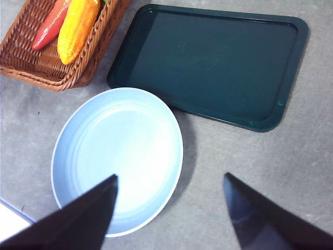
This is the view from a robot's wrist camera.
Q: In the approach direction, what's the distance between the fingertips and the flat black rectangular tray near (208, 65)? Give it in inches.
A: 9.3
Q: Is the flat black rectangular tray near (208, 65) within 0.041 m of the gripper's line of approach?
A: no
